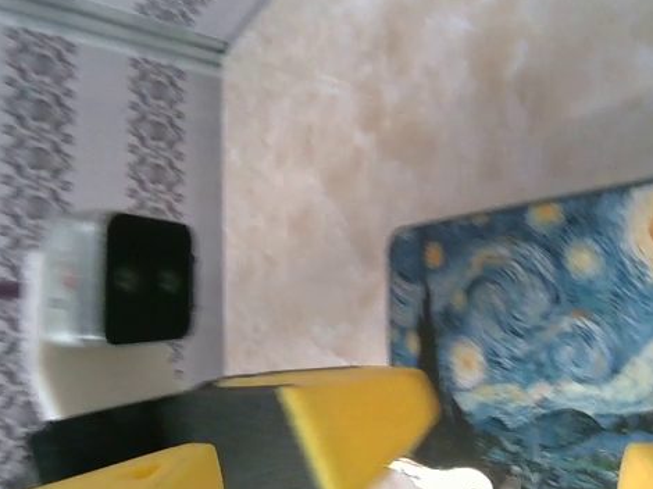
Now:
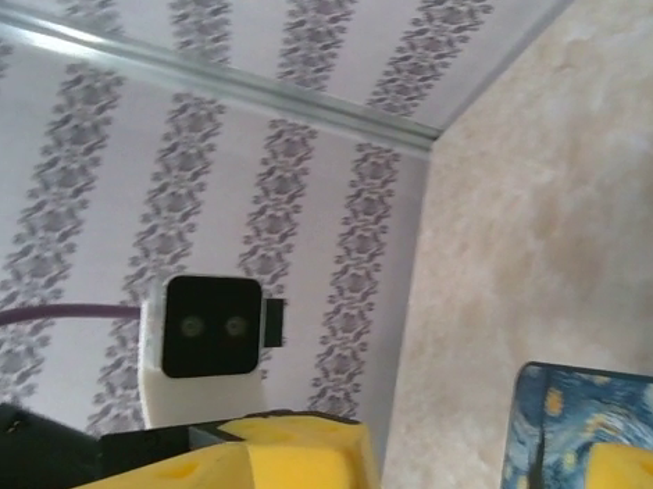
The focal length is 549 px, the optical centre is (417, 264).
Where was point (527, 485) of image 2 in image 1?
[417, 339]
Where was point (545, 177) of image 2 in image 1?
[364, 70]
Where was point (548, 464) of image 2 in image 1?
[437, 311]
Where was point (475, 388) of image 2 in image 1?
[319, 292]
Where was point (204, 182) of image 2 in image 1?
out of view
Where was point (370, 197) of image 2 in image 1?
[156, 121]
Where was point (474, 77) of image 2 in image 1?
out of view
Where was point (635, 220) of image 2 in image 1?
[465, 96]
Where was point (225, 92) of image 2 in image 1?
out of view
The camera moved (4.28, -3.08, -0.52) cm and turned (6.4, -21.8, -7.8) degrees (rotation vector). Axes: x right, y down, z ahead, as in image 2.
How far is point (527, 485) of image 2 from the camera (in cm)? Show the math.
Same point in image 1: (417, 339)
Lens distortion: small
With the camera's turn undone = (417, 339) rotated by (-6.4, 21.8, 7.8) degrees = (622, 426)
Shift in x = 622 − 527 = 95 px
Pixels from centre = 622 − 417 = 205 px
Depth = (focal length × move right − pixels from centre × move ahead) ÷ shift = (549 × 4.28 − 205 × (-0.52)) ÷ 95 = (2349.72 − (-106.6)) ÷ 95 = 2456.32 ÷ 95 = 25.9 cm
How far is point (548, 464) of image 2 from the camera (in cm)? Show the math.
Same point in image 1: (437, 311)
Lens distortion: small
With the camera's turn undone = (437, 311) rotated by (-6.4, 21.8, 7.8) degrees = (650, 399)
Shift in x = 650 − 548 = 102 px
Pixels from centre = 650 − 417 = 233 px
Depth = (focal length × move right − pixels from centre × move ahead) ÷ shift = (549 × 4.28 − 233 × (-0.52)) ÷ 102 = (2349.72 − (-121.16)) ÷ 102 = 2470.88 ÷ 102 = 24.2 cm
